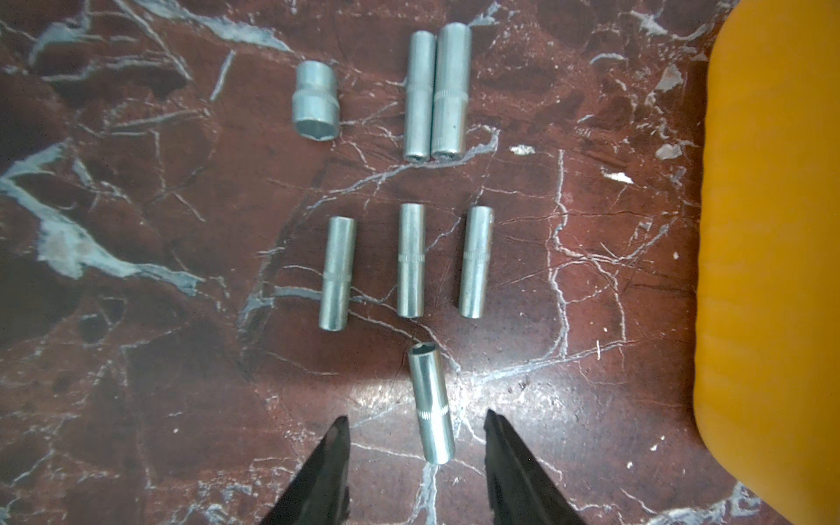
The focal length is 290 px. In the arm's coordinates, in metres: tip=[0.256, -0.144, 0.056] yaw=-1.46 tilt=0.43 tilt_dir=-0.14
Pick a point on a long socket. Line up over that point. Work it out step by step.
Long socket: at (424, 354)
Spot straight below the gripper: (410, 381)
Offset right in the picture ≈ 0.006 m
Offset up in the picture ≈ 0.011 m
Picture right, in the arm's axes = (cos(yaw), sin(yaw)) = (cos(-1.46), sin(-1.46)) = (0.111, -0.994)
Picture up, in the arm's axes = (-sin(yaw), cos(yaw)) = (0.994, 0.111)
Move = offset right * picture right + offset up * picture up = 0.006 * (0.111, -0.994) + 0.011 * (0.994, 0.111) = (0.012, -0.005) m
Target = tip + move = (0.256, -0.144) + (0.012, -0.005) = (0.268, -0.149) m
Length of the move = sqrt(0.012^2 + (-0.005)^2) = 0.013 m
Lined up to begin with (within 0.02 m)? 0.013 < 0.02, so yes
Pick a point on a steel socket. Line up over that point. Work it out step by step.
Steel socket: at (456, 37)
Spot straight below the gripper: (410, 381)
Offset right in the picture ≈ 0.020 m
Offset up in the picture ≈ 0.134 m
Picture right, in the arm's axes = (cos(yaw), sin(yaw)) = (cos(-1.46), sin(-1.46)) = (0.111, -0.994)
Picture up, in the arm's axes = (-sin(yaw), cos(yaw)) = (0.994, 0.111)
Move = offset right * picture right + offset up * picture up = 0.020 * (0.111, -0.994) + 0.134 * (0.994, 0.111) = (0.135, -0.005) m
Target = tip + move = (0.256, -0.144) + (0.135, -0.005) = (0.391, -0.149) m
Length of the move = sqrt(0.135^2 + (-0.005)^2) = 0.135 m
Lined up to begin with (within 0.02 m)? 0.135 >= 0.02, so no
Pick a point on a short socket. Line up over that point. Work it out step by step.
Short socket: at (316, 92)
Spot straight below the gripper: (410, 381)
Offset right in the picture ≈ -0.036 m
Offset up in the picture ≈ 0.111 m
Picture right, in the arm's axes = (cos(yaw), sin(yaw)) = (cos(-1.46), sin(-1.46)) = (0.111, -0.994)
Picture up, in the arm's axes = (-sin(yaw), cos(yaw)) = (0.994, 0.111)
Move = offset right * picture right + offset up * picture up = -0.036 * (0.111, -0.994) + 0.111 * (0.994, 0.111) = (0.106, 0.048) m
Target = tip + move = (0.256, -0.144) + (0.106, 0.048) = (0.362, -0.096) m
Length of the move = sqrt(0.106^2 + 0.048^2) = 0.116 m
Lined up to begin with (within 0.02 m)? 0.116 >= 0.02, so no
